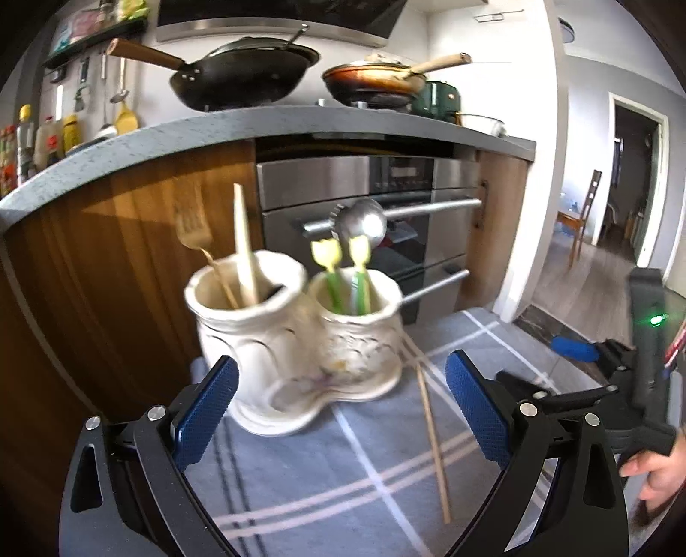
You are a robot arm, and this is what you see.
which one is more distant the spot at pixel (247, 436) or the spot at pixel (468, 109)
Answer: The spot at pixel (468, 109).
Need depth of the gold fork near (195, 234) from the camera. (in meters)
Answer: 0.182 m.
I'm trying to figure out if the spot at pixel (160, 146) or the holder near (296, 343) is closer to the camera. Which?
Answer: The holder near (296, 343).
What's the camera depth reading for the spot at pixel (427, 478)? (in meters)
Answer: 0.179 m.
